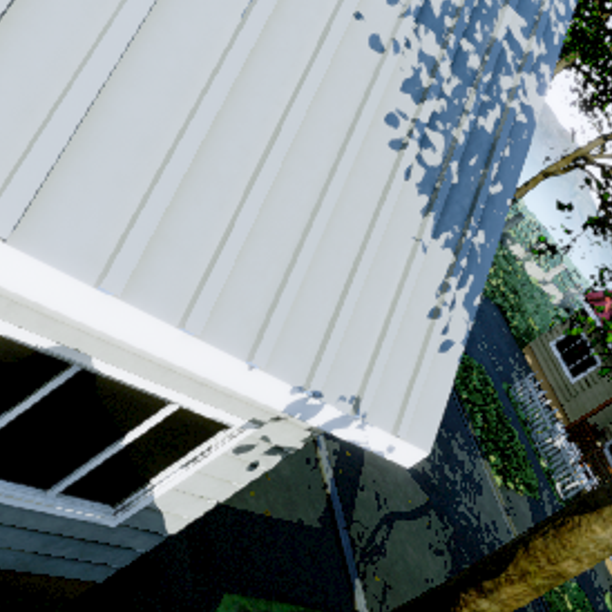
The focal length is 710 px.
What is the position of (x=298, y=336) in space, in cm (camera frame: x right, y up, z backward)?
(-1, -15, -426)

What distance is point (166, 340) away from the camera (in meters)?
3.76

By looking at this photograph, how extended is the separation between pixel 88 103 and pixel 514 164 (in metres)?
3.65

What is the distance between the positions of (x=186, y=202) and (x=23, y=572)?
3.78m

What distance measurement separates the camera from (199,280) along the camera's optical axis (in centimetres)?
376

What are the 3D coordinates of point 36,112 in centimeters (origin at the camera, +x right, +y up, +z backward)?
(-104, 80, -314)

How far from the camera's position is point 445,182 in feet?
16.4

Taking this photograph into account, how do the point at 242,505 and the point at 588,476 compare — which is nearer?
the point at 242,505

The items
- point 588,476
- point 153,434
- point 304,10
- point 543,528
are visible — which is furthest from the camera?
point 588,476

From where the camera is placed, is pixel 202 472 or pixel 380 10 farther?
pixel 202 472

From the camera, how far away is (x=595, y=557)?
620 cm

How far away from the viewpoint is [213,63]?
3.64 meters

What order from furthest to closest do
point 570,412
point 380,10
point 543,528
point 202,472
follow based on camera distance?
point 570,412 → point 543,528 → point 202,472 → point 380,10

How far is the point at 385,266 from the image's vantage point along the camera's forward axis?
15.5 ft

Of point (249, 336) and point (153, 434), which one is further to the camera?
point (153, 434)

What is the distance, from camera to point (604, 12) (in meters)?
29.3

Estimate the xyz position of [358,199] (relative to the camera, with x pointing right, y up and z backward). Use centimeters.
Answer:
(35, 68, -447)

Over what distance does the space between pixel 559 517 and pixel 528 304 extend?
29357mm

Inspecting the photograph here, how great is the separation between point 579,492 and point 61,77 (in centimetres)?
2164

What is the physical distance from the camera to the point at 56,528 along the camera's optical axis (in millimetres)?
5749

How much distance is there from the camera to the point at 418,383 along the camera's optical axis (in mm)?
5032

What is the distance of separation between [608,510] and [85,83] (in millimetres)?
5312

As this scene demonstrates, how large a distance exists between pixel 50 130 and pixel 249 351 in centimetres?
150
